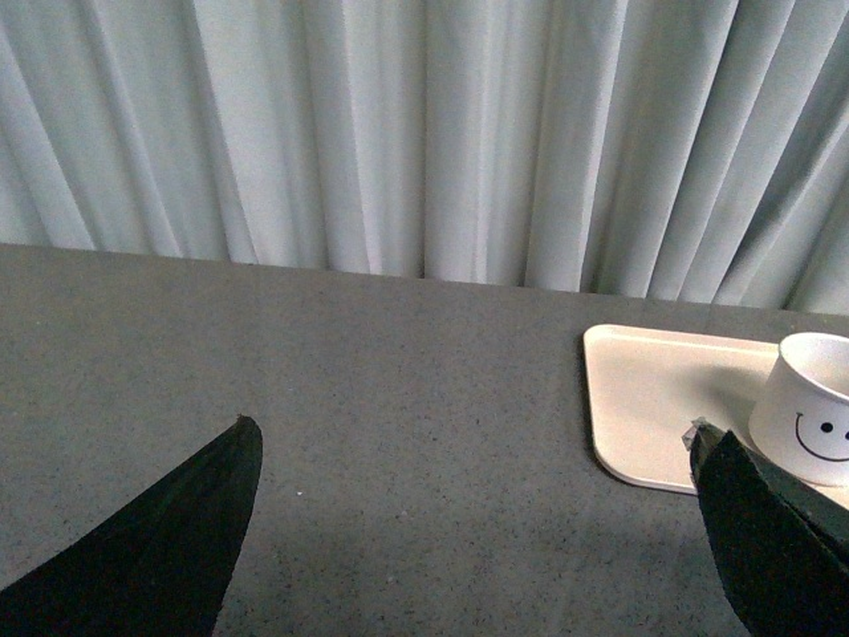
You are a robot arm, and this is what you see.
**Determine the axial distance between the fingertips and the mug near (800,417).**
0.208 m

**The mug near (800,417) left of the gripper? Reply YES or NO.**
NO

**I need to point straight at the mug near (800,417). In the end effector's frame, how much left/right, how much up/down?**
0.255 m right and 0.169 m down

